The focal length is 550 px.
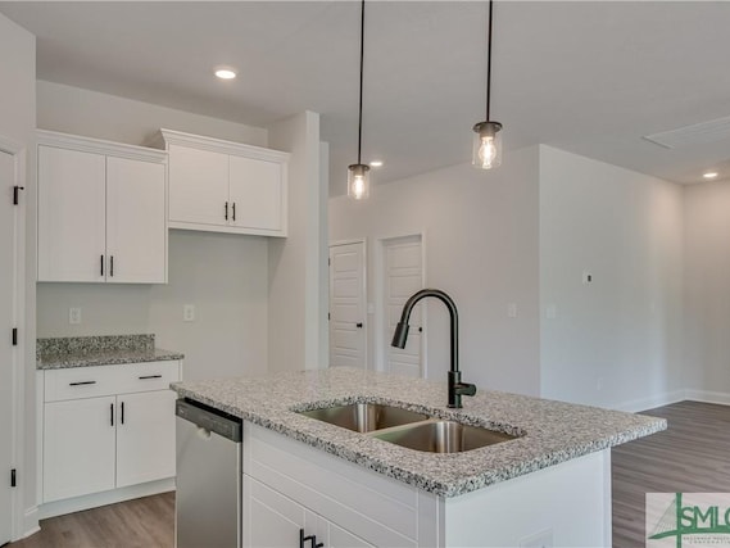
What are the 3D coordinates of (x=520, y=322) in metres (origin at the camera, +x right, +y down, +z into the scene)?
(1.41, 0.44, 4.98)

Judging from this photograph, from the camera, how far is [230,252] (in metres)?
4.22

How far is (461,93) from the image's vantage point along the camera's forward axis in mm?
3681

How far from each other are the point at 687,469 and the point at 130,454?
3753 millimetres

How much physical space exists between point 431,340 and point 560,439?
446 cm

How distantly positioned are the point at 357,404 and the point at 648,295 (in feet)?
17.0

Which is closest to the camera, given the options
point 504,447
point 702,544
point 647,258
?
point 504,447

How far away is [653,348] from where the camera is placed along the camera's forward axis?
6.20 meters

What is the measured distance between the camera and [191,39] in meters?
2.90

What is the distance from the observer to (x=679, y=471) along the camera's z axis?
12.6 ft

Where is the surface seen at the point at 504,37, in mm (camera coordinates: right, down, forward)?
(734, -1240, 2890)

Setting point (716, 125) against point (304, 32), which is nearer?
point (304, 32)

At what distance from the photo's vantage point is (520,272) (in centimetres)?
500

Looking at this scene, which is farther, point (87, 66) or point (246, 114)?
point (246, 114)

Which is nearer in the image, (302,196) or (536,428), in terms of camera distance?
(536,428)

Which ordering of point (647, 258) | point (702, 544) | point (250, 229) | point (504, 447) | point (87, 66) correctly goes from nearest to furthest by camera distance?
point (504, 447), point (702, 544), point (87, 66), point (250, 229), point (647, 258)

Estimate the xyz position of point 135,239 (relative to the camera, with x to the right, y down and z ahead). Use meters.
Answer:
(-1.45, -0.22, 3.48)

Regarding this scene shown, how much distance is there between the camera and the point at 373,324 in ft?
21.8

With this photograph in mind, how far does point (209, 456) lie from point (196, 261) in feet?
7.33

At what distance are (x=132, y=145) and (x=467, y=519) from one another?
3302mm

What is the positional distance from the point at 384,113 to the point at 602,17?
5.77 feet

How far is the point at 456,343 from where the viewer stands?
1780 millimetres

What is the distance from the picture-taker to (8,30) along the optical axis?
273 cm
